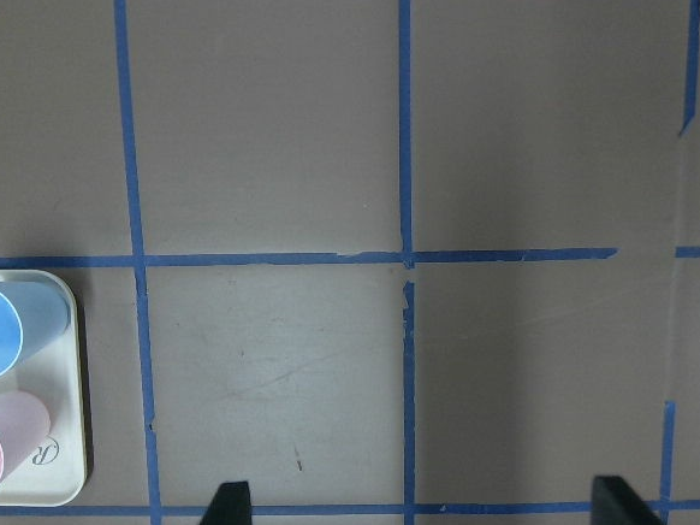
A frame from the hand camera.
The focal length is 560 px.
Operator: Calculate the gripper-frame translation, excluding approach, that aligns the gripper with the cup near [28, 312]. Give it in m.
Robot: left: 0.290 m; up: 0.008 m
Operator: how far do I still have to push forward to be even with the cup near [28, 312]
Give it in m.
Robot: approximately 0.282 m
